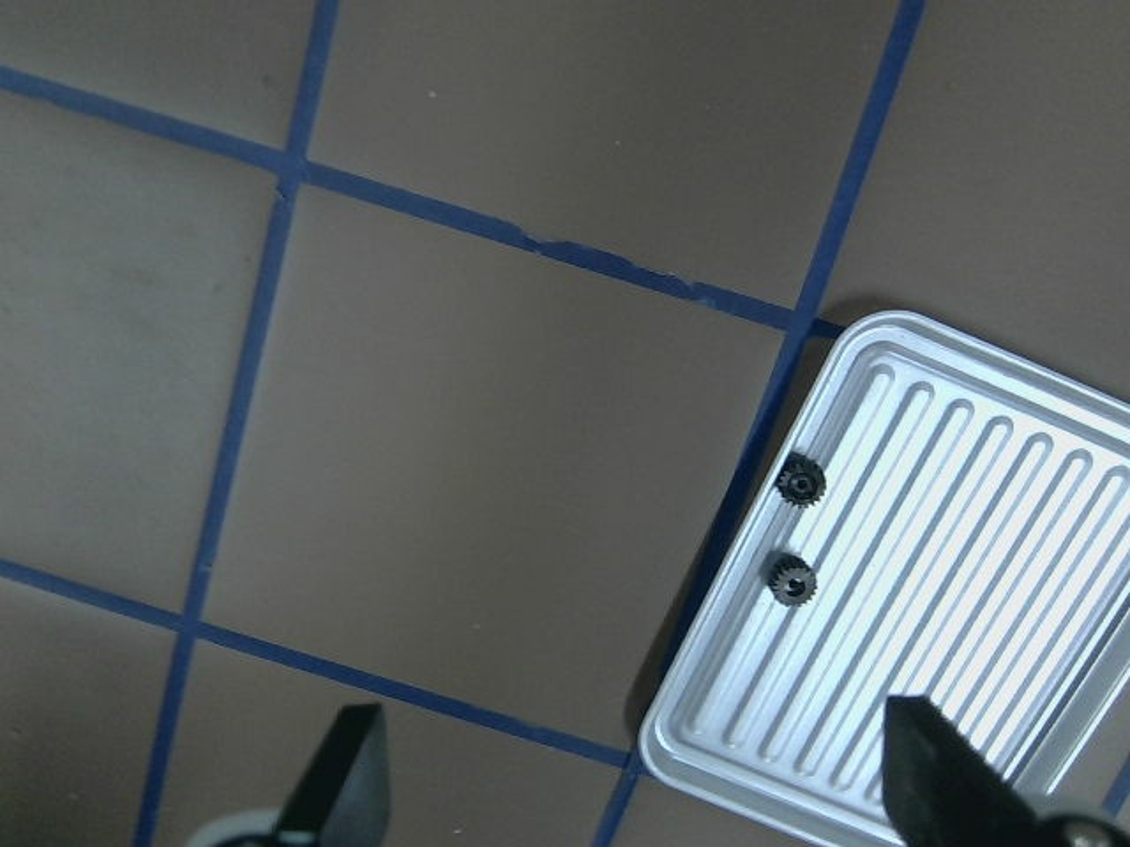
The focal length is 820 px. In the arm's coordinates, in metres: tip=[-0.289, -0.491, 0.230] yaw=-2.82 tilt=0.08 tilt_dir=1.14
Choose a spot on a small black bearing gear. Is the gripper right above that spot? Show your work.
Small black bearing gear: at (802, 484)
Going straight down, the gripper lands at: (622, 461)
Offset right in the image ≈ 0.082 m
Offset up in the image ≈ -0.009 m
Image right, in the arm's axes = (cos(yaw), sin(yaw)) = (cos(-2.82), sin(-2.82)) = (-0.949, -0.316)
Image up, in the arm's axes = (-sin(yaw), cos(yaw)) = (0.316, -0.949)
Move = offset right · image right + offset up · image up = 0.082 · (-0.949, -0.316) + (-0.009) · (0.316, -0.949) = (-0.081, -0.017) m
Target = tip + move = (-0.289, -0.491) + (-0.081, -0.017) = (-0.370, -0.508) m
Distance to move = √((-0.081)² + (-0.017)²) = 0.083 m
Lined up (within 0.02 m)? 0.083 ≥ 0.02, so no
